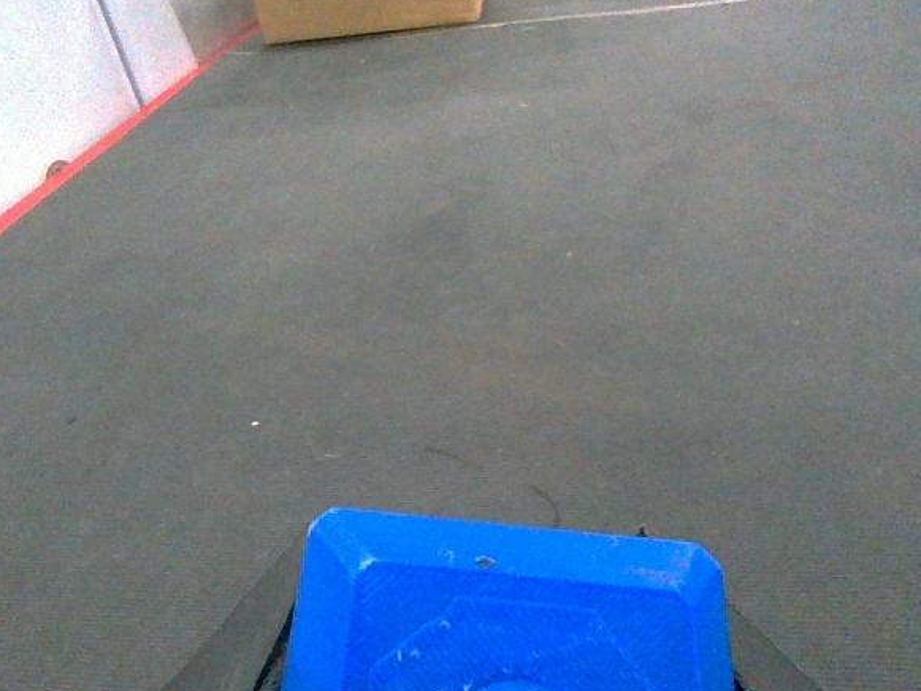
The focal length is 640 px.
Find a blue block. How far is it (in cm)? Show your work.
Pixel: (447, 634)
Endpoints: (294, 629), (726, 629)
Size in the image = 726 − 294 = 432 px
Physical size ≈ 4.6 cm
Distance from the camera = focal length × physical size / size in the image = 640 × 4.6 / 432 = 6.8 cm
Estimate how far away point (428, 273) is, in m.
0.555
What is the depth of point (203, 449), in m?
0.420
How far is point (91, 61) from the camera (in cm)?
99.5
